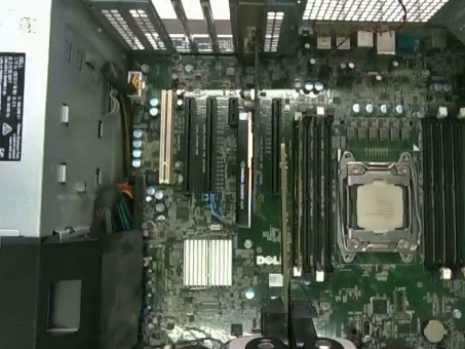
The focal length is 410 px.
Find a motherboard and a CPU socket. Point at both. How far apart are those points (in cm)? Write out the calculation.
Motherboard: at (305, 177), depth ≈ 38.0 cm
CPU socket: at (378, 219), depth ≈ 37.4 cm
Offset across the image ≈ 7.7 cm
Depth offset = 38.0 - 37.4 = 0.6 cm
Straight-line distance = √(offset across the image² + depth offset²) = √(7.7² + 0.6²) = 7.7 cm
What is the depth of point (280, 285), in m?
0.375
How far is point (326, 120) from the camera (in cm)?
38.5
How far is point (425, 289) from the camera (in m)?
0.377
